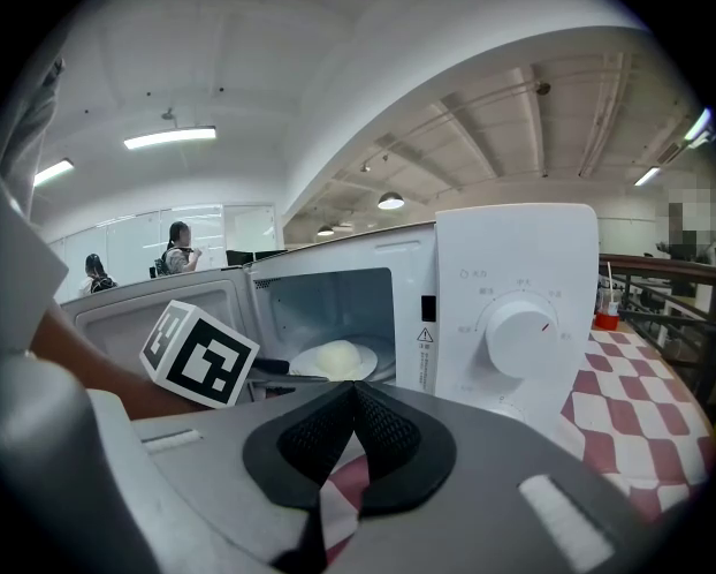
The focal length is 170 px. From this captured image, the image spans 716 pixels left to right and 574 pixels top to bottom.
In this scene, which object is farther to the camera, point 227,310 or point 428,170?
point 428,170

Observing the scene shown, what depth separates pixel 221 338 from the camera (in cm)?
11.6

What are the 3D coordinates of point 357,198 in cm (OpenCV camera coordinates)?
(-1.1, -250.7, 466.4)

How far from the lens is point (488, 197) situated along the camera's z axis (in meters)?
3.854

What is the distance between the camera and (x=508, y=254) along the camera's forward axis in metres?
0.076

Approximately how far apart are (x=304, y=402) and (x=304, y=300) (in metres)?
0.384

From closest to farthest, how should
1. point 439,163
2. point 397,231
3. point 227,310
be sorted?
point 397,231 < point 227,310 < point 439,163

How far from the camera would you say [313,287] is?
0.464 m

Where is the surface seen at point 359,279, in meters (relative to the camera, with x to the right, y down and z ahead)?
(0.005, -0.021, 0.489)

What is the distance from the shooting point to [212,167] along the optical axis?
7.079 feet

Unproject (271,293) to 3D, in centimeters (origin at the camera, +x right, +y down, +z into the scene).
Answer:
(-18.3, 1.3, 34.4)

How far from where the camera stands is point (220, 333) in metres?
0.116

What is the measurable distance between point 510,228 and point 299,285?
1.357 feet

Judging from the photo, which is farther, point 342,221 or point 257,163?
point 342,221

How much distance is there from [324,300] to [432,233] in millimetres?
413

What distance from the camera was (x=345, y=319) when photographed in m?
0.537

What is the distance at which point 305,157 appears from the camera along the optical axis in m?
2.075

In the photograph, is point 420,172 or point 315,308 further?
point 420,172

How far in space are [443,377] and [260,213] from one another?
367.7cm

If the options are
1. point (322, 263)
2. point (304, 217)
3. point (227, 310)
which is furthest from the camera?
point (304, 217)

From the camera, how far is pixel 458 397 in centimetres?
10.1

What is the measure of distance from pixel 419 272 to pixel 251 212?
3.619 metres

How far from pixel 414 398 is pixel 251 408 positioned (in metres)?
0.078
